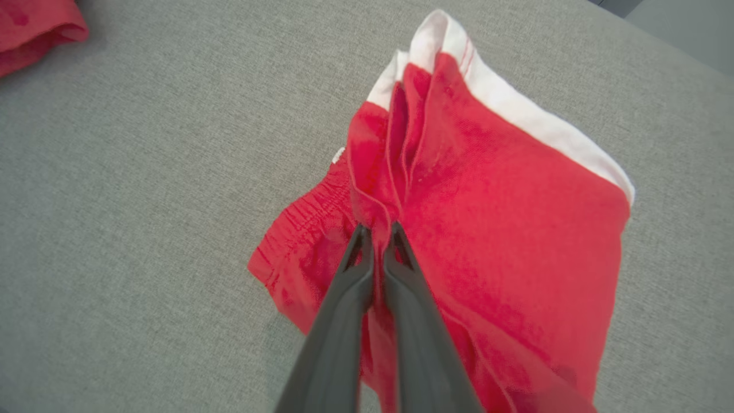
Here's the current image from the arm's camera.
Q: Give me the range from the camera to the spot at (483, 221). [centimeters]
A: 17.1 cm.
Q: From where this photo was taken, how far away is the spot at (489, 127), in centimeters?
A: 18.1 cm.
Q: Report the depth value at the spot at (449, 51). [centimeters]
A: 18.3 cm.
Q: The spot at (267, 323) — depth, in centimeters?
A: 16.8 cm.
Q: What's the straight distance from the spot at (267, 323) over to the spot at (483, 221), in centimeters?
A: 14.4 cm.
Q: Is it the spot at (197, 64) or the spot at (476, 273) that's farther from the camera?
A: The spot at (197, 64).
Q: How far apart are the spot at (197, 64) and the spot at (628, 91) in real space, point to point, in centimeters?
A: 30.6 cm.
